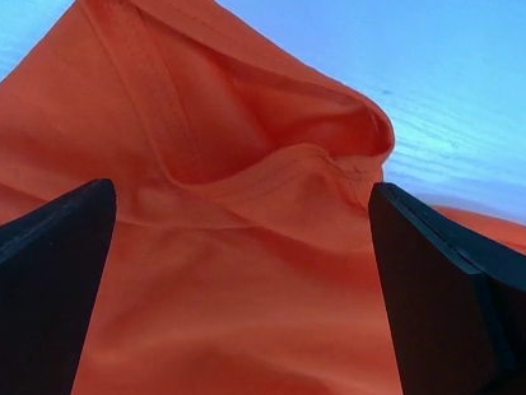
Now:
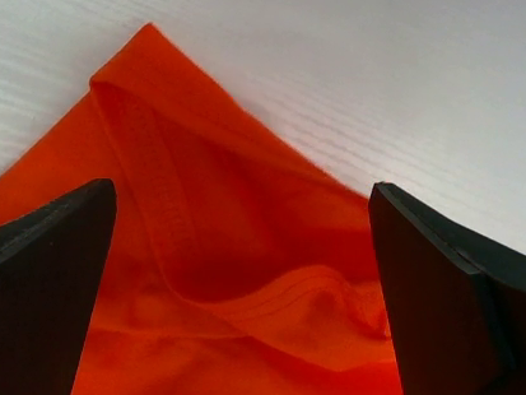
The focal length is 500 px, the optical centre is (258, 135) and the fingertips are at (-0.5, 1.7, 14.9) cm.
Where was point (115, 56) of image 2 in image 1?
out of view
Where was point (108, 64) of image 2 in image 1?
out of view
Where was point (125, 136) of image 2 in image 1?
[114, 36]
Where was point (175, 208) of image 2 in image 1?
[169, 105]
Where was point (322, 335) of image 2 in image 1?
[315, 214]
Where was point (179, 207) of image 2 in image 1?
[173, 104]
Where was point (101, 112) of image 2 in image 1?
[88, 10]
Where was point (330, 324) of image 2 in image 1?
[321, 204]
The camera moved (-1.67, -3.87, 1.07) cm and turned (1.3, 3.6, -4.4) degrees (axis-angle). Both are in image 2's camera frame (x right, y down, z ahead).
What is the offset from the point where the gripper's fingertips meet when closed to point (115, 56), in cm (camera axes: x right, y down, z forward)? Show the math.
Match in image 1: out of view, so can't triangulate
Depth ≈ 16.6 cm
Right of the camera = (x − centre x) × depth ÷ focal length = (115 − 258) × 16.6 ÷ 500 = -4.7 cm
Down from the camera = (y − centre y) × depth ÷ focal length = (56 − 135) × 16.6 ÷ 500 = -2.6 cm
Offset = (right, down, depth) − fingertips = (-4.7, -2.6, 16.6) − (-0.5, 1.7, 14.9) = (-4.2, -4.3, 1.7) cm
Would closing now pinch that exact spot? no
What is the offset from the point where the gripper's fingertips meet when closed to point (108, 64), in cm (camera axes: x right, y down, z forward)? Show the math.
Match in image 1: out of view, so can't triangulate
Depth ≈ 16.3 cm
Right of the camera = (x − centre x) × depth ÷ focal length = (108 − 258) × 16.3 ÷ 500 = -4.9 cm
Down from the camera = (y − centre y) × depth ÷ focal length = (64 − 135) × 16.3 ÷ 500 = -2.3 cm
Offset = (right, down, depth) − fingertips = (-4.9, -2.3, 16.3) − (-0.5, 1.7, 14.9) = (-4.4, -4.0, 1.4) cm
Would closing now pinch that exact spot? no
